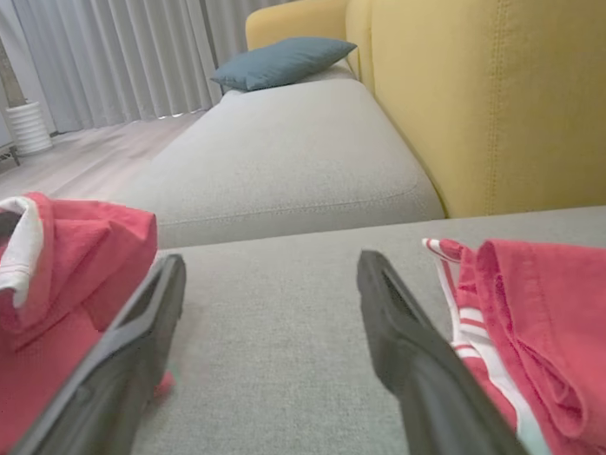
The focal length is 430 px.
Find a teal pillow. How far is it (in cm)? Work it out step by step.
Pixel: (278, 64)
Edges: (219, 83), (348, 42)
Apparent span = √((348 - 219)² + (83 - 42)²) = 135 px
True span ≈ 55.0 cm
Distance from the camera = focal length · true span / apparent span = 430 · 55.0 / 135 = 175.2 cm
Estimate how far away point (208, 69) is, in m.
3.602
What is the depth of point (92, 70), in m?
3.711
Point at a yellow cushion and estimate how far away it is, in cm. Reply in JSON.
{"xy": [579, 16], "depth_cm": 40.3}
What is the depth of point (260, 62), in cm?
165.1
